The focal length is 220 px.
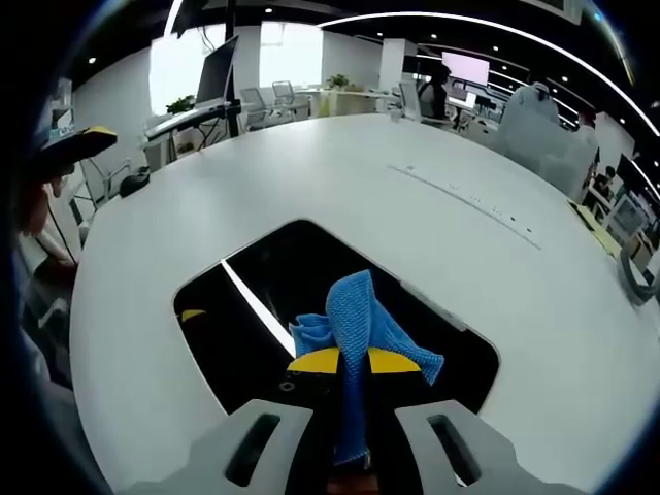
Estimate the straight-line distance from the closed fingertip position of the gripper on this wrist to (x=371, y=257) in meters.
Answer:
0.09

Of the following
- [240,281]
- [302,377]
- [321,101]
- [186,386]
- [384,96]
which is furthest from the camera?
[321,101]

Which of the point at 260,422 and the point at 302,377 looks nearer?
the point at 260,422

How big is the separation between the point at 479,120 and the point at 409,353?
2.77m

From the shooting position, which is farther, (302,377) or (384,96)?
(384,96)

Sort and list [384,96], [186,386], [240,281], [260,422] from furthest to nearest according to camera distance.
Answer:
[384,96], [240,281], [186,386], [260,422]

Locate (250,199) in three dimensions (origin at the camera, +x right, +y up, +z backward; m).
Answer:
(-0.123, 0.071, -0.264)

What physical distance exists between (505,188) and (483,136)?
7.226 ft

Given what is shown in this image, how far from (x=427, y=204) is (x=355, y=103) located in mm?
4016

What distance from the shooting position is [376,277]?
17.4 centimetres

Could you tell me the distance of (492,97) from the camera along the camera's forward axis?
3.59 m

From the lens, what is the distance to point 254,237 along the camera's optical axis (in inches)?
8.30

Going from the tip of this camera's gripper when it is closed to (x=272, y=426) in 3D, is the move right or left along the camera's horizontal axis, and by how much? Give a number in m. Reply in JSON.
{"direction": "left", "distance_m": 0.034}

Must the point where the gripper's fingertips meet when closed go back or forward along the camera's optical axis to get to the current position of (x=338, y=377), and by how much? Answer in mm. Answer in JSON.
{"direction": "back", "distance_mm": 42}

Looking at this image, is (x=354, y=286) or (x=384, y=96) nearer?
(x=354, y=286)

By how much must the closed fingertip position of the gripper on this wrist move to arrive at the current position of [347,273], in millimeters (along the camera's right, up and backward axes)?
(-8, 38, -49)

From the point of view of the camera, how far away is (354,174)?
0.33 meters

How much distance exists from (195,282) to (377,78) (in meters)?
6.82

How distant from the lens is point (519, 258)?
207 millimetres

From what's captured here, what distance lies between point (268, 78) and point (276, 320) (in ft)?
16.74

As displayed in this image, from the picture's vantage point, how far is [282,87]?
9.817 ft

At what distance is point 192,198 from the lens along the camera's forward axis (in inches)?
10.72

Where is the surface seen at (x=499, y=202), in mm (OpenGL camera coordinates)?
(279, 90, -307)

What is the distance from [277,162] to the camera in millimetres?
359

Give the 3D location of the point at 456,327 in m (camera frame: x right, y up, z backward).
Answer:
(0.086, -0.057, -0.142)

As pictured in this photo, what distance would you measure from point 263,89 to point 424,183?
4755 millimetres

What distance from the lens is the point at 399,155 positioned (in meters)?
0.41
